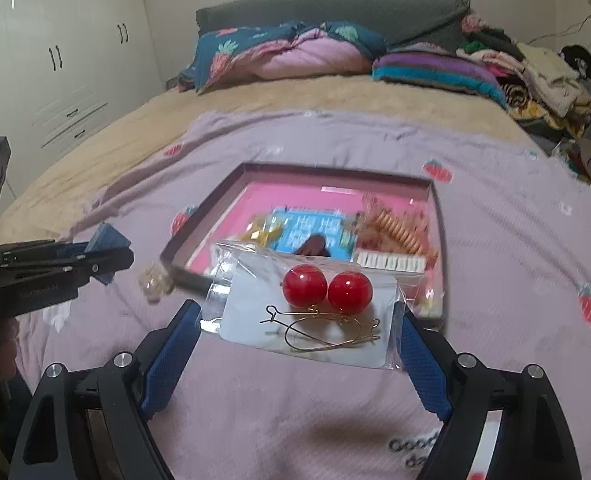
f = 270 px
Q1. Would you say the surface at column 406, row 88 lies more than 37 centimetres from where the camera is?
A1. yes

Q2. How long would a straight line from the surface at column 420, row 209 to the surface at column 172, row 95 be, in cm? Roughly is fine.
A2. 157

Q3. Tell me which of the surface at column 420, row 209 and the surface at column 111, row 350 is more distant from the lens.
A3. surface at column 420, row 209

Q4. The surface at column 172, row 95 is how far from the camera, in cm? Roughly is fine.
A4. 133

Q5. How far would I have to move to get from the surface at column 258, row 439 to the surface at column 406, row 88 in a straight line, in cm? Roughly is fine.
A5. 116

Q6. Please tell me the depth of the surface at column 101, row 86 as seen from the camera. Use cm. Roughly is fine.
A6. 164

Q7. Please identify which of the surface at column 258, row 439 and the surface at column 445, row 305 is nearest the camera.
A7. surface at column 258, row 439

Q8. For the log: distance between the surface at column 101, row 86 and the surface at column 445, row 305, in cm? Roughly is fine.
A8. 273

